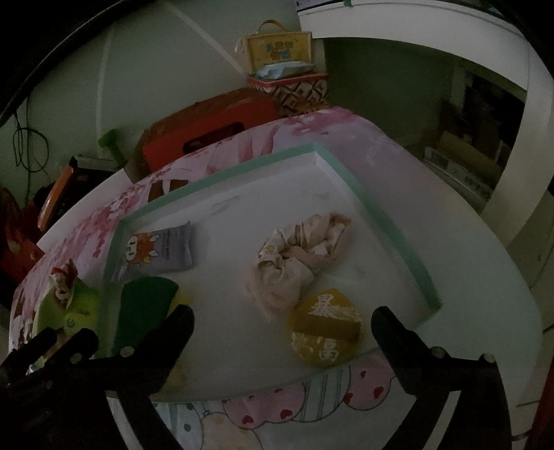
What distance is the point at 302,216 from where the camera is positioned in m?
0.214

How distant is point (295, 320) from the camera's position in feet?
0.453

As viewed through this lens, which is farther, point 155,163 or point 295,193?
point 155,163

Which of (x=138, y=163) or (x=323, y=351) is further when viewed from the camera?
(x=138, y=163)

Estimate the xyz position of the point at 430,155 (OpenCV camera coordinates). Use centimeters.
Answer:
(33.9, -20.2, 36.4)

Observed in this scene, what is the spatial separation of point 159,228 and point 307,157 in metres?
0.214

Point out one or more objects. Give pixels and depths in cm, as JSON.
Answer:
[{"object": "scrunchie", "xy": [298, 260], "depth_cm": 14.8}, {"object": "round yellow pouch", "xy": [325, 329], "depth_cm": 12.9}]

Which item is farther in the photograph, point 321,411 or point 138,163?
point 138,163

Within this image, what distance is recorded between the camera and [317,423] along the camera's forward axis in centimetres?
10.6

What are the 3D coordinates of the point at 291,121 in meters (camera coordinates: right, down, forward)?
(0.022, -0.241, 0.369)

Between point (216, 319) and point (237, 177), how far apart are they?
17.2cm

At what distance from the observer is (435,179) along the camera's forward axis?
8.87 inches

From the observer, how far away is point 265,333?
152mm

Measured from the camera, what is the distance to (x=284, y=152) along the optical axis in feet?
0.825

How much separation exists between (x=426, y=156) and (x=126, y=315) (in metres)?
0.589

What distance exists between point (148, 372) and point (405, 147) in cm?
141.3

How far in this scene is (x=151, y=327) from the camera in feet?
0.443

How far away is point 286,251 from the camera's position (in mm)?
156
